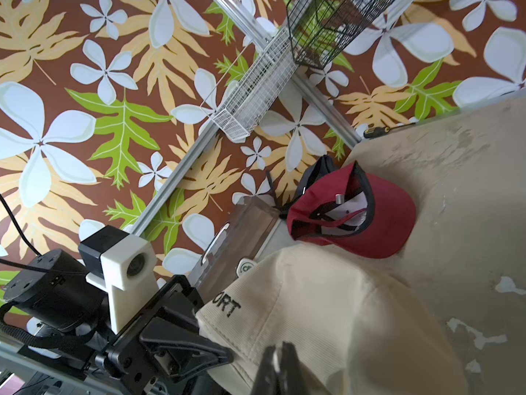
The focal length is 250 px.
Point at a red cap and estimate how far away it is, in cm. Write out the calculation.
Location: (365, 222)
Edges: (302, 194), (414, 222)
Size in pixels = sqrt((414 - 302)^2 + (222 - 194)^2) = 115 px
Real size: about 23.9 cm
Distance = focal length * real size / size in pixels = 250 * 23.9 / 115 = 52.0 cm
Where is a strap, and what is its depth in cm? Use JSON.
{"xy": [65, 341], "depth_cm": 28.1}
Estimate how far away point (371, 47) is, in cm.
58.0
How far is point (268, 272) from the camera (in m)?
0.196
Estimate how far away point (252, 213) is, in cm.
65.8
